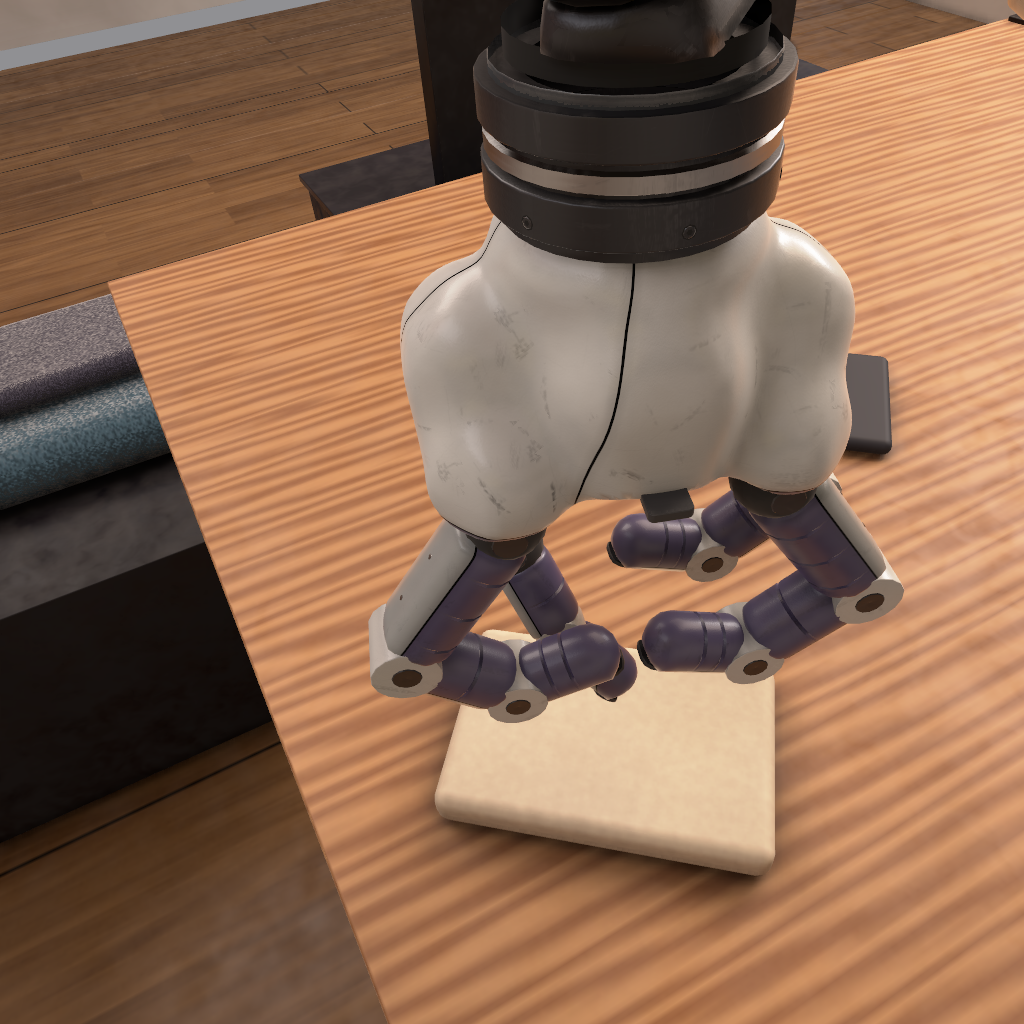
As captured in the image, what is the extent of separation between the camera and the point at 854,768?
0.473 metres

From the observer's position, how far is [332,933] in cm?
113.4

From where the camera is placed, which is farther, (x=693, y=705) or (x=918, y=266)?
(x=918, y=266)

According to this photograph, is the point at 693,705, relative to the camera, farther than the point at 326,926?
No

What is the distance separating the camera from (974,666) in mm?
514

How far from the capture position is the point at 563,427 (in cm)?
25.0

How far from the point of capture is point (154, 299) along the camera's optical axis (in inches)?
34.78

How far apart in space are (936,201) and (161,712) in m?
1.211

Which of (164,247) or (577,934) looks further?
(164,247)

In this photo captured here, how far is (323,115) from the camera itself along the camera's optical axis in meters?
3.212

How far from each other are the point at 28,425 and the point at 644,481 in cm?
111.5

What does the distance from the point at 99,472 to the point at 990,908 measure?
43.83 inches

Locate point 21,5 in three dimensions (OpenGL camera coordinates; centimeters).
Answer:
(-233.3, 240.9, -399.8)

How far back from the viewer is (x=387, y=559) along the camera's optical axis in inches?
23.87

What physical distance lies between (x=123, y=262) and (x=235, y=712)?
5.703 feet

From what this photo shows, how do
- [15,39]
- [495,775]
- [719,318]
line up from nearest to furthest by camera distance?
[719,318] → [495,775] → [15,39]

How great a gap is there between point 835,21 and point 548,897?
4133 mm

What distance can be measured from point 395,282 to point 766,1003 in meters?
0.715

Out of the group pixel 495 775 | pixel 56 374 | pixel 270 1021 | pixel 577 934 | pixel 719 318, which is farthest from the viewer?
pixel 56 374

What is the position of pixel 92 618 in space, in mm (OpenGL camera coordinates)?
(-534, -136, -1071)

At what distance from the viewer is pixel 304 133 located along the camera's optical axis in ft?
10.168

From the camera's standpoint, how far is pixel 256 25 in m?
4.092

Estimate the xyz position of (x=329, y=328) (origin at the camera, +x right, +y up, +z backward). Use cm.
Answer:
(-17.9, 18.0, -82.3)
